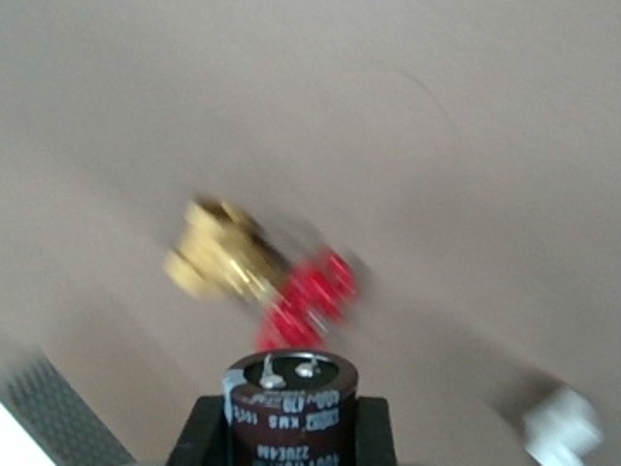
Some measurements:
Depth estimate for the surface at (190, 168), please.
0.292 m
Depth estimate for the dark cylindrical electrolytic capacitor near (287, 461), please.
0.144 m
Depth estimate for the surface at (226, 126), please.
0.284 m
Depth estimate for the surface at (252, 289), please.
0.273 m
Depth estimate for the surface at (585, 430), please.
0.259 m
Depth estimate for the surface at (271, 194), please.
0.287 m
